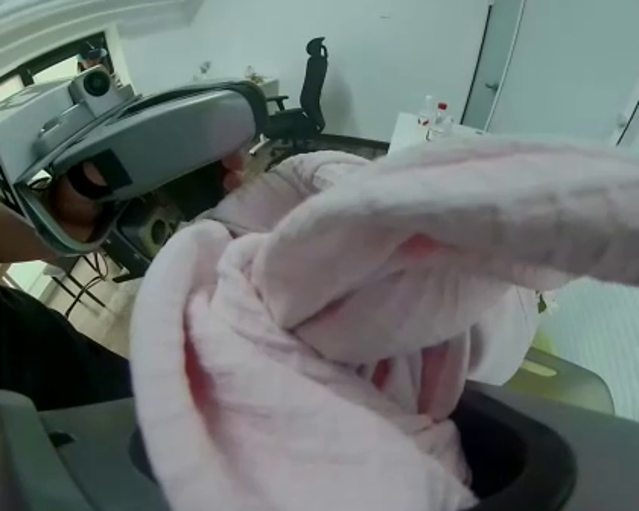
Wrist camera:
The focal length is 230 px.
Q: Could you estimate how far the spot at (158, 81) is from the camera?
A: The spot at (158, 81) sits 7.3 feet from the camera.
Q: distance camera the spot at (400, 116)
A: The scene depth at the spot at (400, 116) is 4.0 feet.
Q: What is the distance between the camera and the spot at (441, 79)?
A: The z-distance from the camera to the spot at (441, 79) is 5.7 feet.
